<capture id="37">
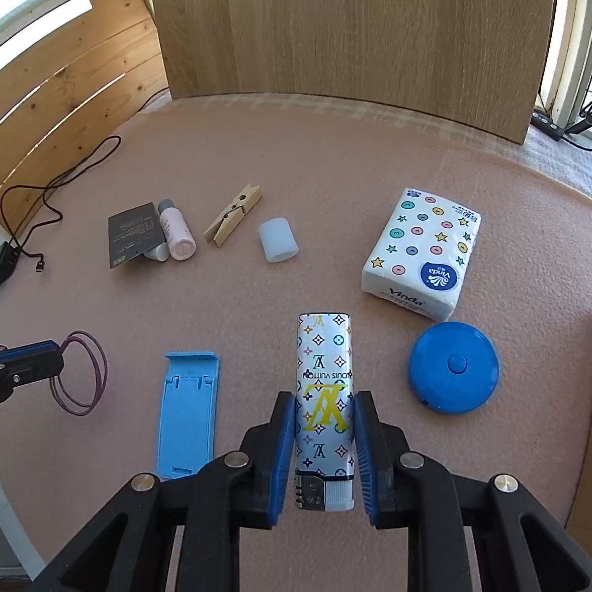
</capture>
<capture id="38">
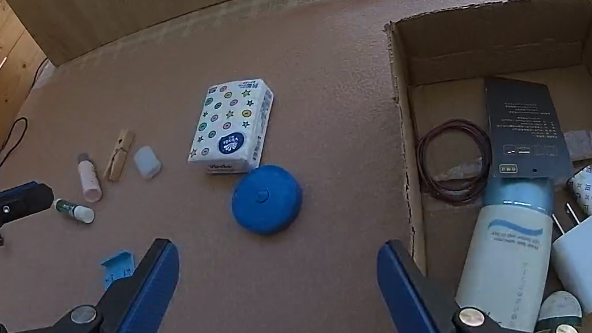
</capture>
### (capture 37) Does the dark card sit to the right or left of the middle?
left

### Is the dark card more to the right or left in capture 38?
right

